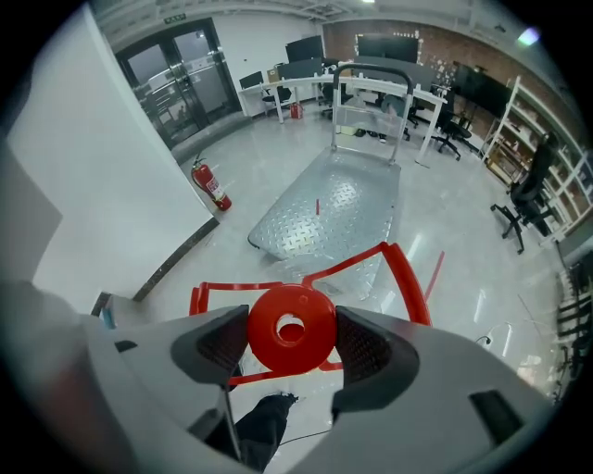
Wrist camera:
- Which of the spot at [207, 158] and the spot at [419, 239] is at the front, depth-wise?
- the spot at [419, 239]
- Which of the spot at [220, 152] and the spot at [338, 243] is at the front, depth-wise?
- the spot at [338, 243]
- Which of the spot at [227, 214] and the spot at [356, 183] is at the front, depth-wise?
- the spot at [356, 183]
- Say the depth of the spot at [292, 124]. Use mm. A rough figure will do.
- 2020mm
